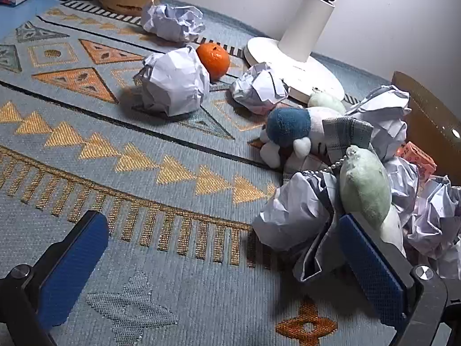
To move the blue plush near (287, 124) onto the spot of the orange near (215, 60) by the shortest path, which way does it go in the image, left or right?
left
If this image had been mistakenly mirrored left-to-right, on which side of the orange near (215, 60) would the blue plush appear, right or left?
left
